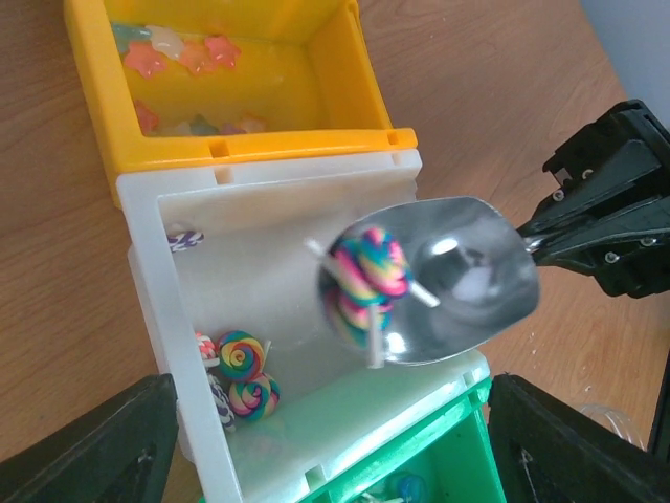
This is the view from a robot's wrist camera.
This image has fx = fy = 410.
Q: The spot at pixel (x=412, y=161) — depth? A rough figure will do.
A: Around 205 millimeters.
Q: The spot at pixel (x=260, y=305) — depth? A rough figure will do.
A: Around 227 millimeters.
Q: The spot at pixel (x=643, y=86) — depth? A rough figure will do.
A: Around 660 millimeters.
